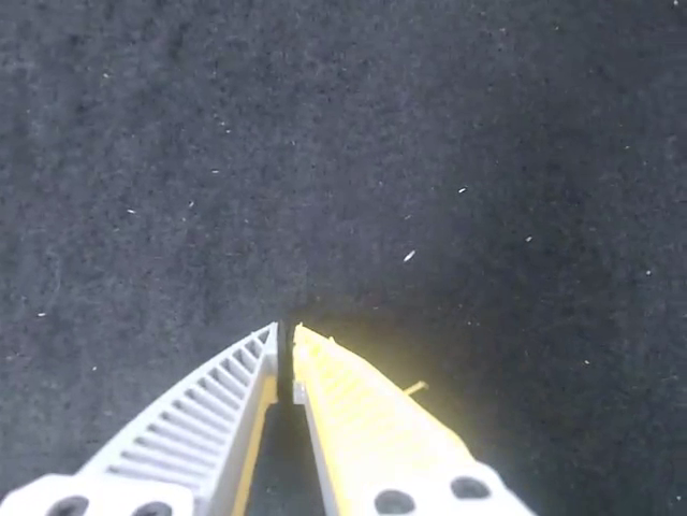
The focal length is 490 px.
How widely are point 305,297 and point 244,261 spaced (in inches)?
0.79

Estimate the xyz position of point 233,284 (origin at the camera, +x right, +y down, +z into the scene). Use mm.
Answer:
(-28, 9, 138)

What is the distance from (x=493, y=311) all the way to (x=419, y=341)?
23 millimetres

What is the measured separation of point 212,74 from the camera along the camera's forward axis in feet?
0.463

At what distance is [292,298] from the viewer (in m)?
0.138

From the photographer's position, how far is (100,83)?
0.140 m

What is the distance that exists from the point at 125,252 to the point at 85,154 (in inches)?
1.19

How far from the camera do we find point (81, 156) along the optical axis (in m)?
0.139

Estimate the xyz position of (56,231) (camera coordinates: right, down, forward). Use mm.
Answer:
(-77, -5, 138)

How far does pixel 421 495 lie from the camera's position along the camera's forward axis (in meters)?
0.074

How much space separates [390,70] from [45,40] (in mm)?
99

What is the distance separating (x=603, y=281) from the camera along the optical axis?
0.462 feet

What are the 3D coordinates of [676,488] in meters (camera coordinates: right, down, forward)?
(0.098, 0.067, 0.137)

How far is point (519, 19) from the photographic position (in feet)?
0.482

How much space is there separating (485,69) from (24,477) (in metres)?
0.173

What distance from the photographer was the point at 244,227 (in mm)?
139

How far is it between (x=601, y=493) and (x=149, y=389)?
0.128 m

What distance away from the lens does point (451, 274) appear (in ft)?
0.459
